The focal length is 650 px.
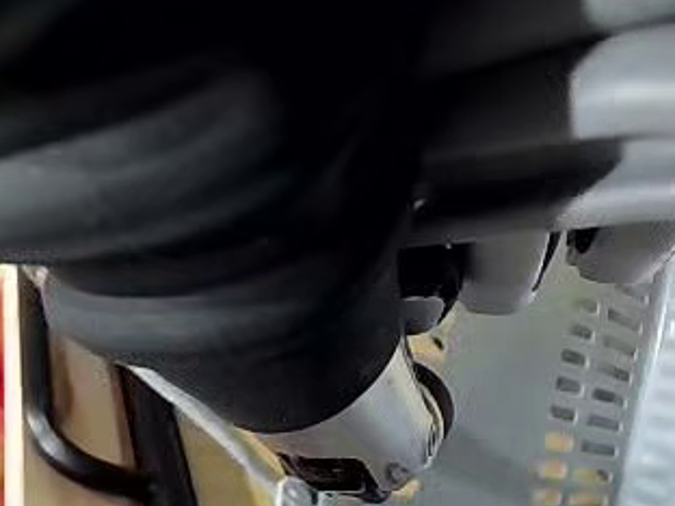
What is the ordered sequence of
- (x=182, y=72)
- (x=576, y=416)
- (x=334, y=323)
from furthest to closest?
1. (x=576, y=416)
2. (x=334, y=323)
3. (x=182, y=72)

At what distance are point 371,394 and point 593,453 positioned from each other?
0.246 m

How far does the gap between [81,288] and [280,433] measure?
3.4cm

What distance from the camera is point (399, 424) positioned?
4.06 inches

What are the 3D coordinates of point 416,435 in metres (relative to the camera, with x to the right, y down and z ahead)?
(0.014, 0.031, 0.109)

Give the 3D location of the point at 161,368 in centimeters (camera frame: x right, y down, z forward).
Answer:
(-2.1, 1.4, 7.8)

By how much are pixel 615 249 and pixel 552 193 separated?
2.9 centimetres

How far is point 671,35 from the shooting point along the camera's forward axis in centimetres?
6.5

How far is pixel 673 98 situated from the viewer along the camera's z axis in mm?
66

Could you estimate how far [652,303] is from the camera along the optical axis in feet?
1.021

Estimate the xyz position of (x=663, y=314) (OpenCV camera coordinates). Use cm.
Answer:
(16.0, 2.9, 31.2)

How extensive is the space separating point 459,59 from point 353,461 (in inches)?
2.51

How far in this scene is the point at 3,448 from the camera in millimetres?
425

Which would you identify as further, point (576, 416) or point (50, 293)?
point (576, 416)

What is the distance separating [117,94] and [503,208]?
0.047m

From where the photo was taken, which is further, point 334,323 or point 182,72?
point 334,323

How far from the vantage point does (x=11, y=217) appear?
0.065m

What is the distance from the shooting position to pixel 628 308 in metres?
0.304

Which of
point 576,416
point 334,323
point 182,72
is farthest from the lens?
point 576,416

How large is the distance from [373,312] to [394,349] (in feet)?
0.041

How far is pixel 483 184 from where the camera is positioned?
82mm

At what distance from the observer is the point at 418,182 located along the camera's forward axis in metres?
0.079
